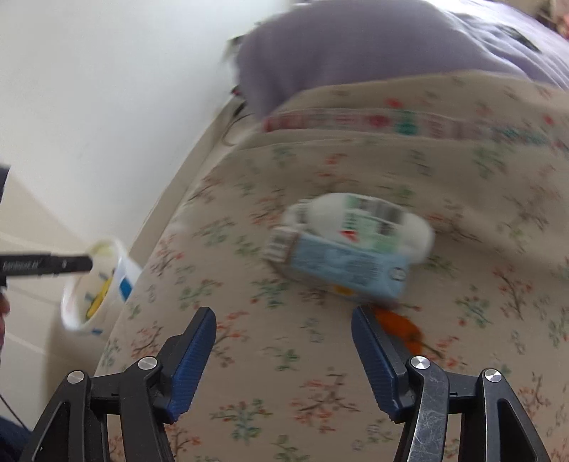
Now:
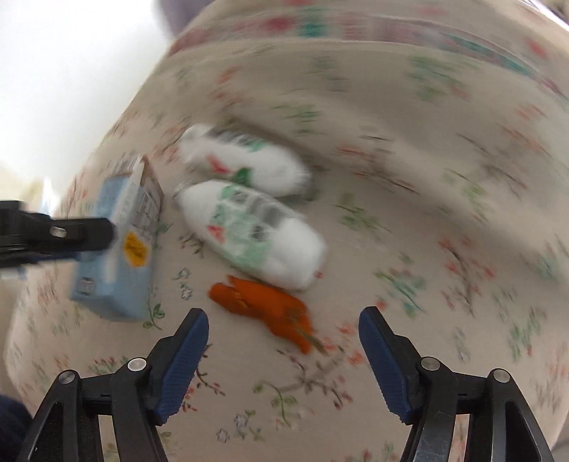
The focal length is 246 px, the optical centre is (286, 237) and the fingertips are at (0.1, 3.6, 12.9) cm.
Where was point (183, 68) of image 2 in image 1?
[282, 147]
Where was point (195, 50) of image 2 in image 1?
[296, 133]
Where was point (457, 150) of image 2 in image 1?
[503, 208]
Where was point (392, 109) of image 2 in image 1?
[462, 186]
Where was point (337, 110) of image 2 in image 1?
[427, 189]
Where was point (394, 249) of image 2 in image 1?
[464, 282]
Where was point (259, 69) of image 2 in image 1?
[366, 157]
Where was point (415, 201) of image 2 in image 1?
[476, 246]
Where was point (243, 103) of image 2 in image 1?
[351, 182]
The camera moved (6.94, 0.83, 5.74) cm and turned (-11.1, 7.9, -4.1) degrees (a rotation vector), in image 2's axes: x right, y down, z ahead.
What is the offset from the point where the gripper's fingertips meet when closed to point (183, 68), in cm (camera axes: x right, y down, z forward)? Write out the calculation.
Match in image 1: (282, 147)
Lens distortion: too large to triangulate
Depth ≈ 18.5 cm
Right of the camera ≈ -10.1 cm
Down from the camera ≈ -16.7 cm
Offset = (right, down, depth) - fingertips = (-10.1, -16.7, 18.5) - (0.1, 3.6, 12.9) = (-10.2, -20.3, 5.6) cm
Between the fingers? no
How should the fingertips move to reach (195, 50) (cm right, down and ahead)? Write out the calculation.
Match in image 1: (296, 133)
Lens distortion: too large to triangulate
Depth ≈ 16.3 cm
Right of the camera ≈ -8.2 cm
Down from the camera ≈ -16.9 cm
Offset = (right, down, depth) - fingertips = (-8.2, -16.9, 16.3) - (0.1, 3.6, 12.9) = (-8.3, -20.5, 3.4) cm
Between the fingers? no
